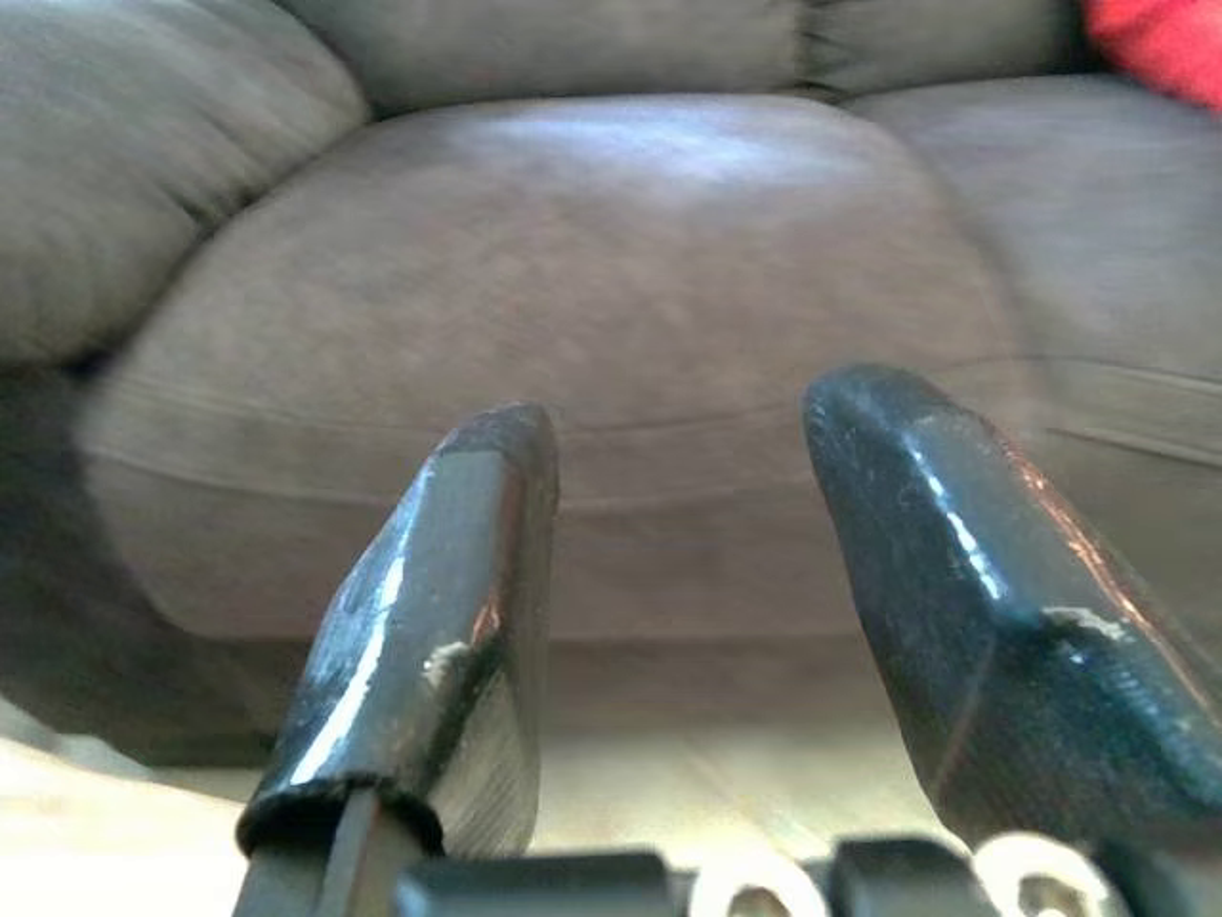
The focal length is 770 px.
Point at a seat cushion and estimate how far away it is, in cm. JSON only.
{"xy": [642, 266], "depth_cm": 41.8}
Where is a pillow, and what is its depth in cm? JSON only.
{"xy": [1165, 39], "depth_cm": 56.7}
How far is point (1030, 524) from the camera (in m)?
0.060
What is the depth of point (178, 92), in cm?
49.5
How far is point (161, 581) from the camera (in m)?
0.434
